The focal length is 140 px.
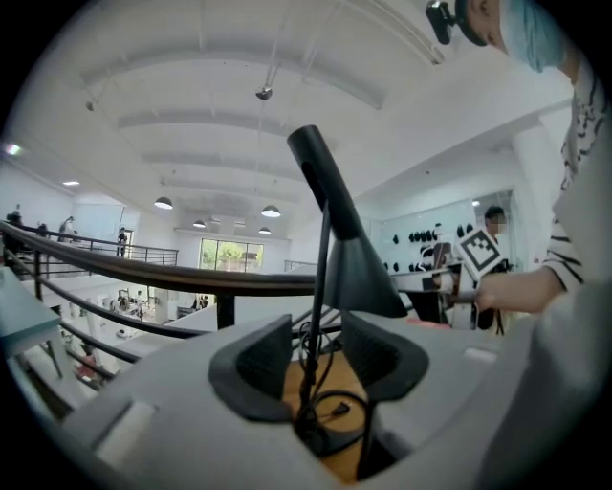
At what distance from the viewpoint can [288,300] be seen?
6.743ft

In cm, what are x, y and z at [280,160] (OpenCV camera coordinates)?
(-95.9, -251.2, 401.7)

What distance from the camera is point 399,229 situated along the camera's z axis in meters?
4.030

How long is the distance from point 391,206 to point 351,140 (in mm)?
2332

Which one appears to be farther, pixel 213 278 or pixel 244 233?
pixel 244 233

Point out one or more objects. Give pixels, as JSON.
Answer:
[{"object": "thin stem", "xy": [315, 317]}]

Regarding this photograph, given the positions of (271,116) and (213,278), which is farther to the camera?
(271,116)

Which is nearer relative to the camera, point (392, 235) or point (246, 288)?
point (246, 288)

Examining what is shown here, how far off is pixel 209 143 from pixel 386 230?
594.6cm

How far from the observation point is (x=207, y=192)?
503.7 cm

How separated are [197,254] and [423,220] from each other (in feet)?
30.541

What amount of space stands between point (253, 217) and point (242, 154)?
3614mm

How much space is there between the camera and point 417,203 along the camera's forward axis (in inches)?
130.18

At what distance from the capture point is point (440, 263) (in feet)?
3.978

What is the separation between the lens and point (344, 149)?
10.803 feet

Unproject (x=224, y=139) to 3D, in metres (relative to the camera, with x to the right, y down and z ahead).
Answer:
(-2.303, -2.709, 2.967)

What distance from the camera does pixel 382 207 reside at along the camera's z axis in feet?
14.717

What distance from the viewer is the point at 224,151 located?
3441mm
